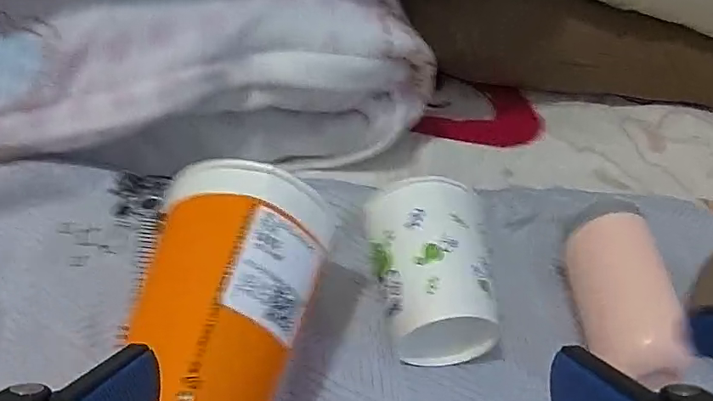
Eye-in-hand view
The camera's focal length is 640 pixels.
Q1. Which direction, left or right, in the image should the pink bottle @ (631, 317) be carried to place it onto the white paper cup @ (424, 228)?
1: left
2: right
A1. 1

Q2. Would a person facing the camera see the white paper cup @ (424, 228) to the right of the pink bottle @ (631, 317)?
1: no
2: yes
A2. 2

